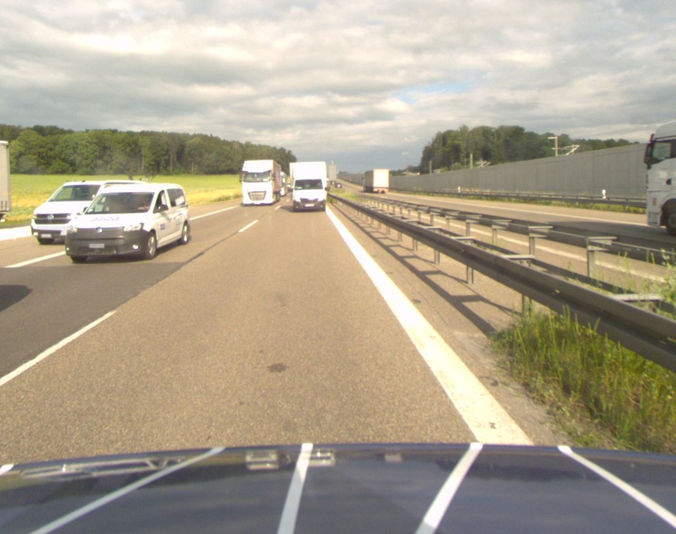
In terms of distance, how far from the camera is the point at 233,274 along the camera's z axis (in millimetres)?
9796

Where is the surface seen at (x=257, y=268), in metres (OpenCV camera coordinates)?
(-1.70, 0.01, 10.36)

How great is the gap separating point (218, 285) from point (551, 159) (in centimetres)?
4945

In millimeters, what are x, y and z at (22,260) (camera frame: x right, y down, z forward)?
(-8088, -176, 12368)

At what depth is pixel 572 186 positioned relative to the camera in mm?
47590

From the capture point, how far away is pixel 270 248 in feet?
44.6

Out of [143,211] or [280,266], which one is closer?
[280,266]

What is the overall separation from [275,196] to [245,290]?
36.1 metres

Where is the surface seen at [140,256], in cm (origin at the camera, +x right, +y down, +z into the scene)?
(-429, -25, 1060)

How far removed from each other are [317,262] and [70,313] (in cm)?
526

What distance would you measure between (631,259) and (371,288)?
3.73 meters

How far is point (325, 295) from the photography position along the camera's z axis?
7.74m

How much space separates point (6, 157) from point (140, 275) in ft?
54.8

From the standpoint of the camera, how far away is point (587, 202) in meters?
36.5

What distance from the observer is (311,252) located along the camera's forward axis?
499 inches

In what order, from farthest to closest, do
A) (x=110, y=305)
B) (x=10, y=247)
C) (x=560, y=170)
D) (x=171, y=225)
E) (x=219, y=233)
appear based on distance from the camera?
1. (x=560, y=170)
2. (x=219, y=233)
3. (x=10, y=247)
4. (x=171, y=225)
5. (x=110, y=305)

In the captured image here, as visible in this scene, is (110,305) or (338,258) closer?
(110,305)

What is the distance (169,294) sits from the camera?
8012 mm

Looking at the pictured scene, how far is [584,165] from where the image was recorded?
45397mm

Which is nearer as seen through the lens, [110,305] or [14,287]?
[110,305]

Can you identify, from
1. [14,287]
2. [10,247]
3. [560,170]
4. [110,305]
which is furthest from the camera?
[560,170]

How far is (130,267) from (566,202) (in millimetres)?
37749

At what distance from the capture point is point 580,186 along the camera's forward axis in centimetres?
4633
